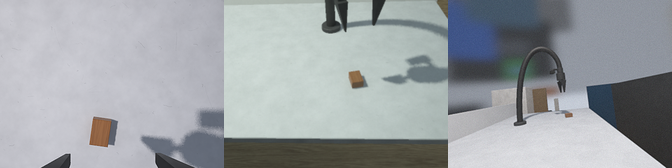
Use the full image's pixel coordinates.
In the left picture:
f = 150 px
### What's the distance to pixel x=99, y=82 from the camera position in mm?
351

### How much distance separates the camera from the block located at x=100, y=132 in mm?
319

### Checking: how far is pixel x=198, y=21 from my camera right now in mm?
370

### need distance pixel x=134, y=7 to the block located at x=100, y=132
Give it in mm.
285

